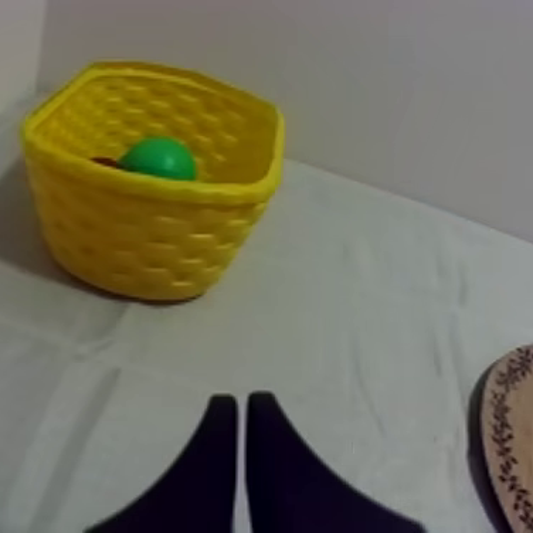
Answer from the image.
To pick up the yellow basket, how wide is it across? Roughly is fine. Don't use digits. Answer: seventeen centimetres
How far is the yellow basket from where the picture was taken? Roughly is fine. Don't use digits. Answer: thirty-five centimetres
